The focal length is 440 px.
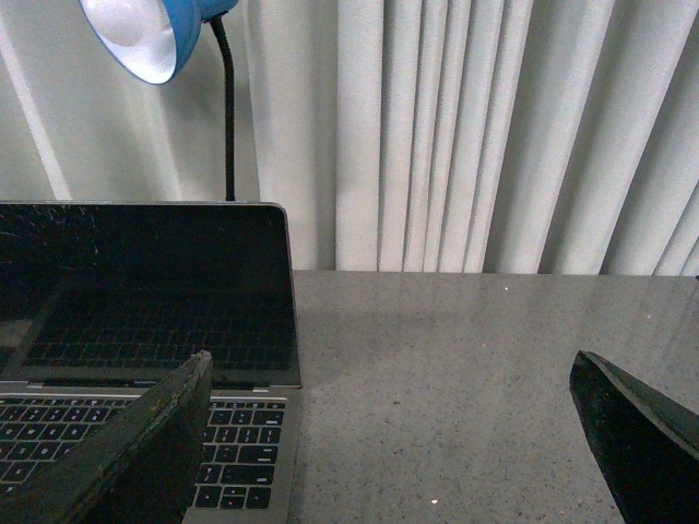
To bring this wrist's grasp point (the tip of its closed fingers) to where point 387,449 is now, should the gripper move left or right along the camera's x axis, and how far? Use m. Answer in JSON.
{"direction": "right", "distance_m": 0.024}

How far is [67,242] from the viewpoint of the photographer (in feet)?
1.047

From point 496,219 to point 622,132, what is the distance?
18.2 cm

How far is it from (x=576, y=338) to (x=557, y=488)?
0.210m

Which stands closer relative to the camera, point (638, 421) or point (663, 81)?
point (638, 421)

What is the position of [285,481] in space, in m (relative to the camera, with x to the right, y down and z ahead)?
(-0.051, 0.170, 0.343)

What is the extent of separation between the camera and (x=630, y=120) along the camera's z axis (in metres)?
0.506

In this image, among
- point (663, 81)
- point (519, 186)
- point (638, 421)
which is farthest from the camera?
point (519, 186)

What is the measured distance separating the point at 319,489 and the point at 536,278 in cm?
43.0

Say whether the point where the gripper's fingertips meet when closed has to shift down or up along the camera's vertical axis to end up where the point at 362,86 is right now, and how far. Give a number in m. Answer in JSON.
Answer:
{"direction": "up", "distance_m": 0.225}

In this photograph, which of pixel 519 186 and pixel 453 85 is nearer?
pixel 453 85

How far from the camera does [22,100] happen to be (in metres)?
0.500

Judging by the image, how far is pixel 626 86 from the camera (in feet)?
1.635

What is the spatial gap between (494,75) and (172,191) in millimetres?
425

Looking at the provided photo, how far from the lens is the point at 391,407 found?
41.7 centimetres

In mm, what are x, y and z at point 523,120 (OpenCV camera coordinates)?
(217, -184, 541)

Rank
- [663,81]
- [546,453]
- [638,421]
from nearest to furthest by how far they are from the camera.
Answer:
[638,421] < [546,453] < [663,81]

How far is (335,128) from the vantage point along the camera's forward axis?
0.559 m

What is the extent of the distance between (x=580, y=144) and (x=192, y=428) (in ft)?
1.998

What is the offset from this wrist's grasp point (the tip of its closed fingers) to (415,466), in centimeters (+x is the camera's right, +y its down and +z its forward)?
(4.7, 14.4, 26.1)

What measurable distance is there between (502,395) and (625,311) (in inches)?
9.69

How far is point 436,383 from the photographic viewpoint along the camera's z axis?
0.444m

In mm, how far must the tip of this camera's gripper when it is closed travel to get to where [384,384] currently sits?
356

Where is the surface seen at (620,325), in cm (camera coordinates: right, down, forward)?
(33.2, 7.2, 52.9)

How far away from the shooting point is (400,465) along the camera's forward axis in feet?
1.190

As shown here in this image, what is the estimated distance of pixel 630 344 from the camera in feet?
1.637

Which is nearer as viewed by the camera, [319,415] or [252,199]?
[319,415]
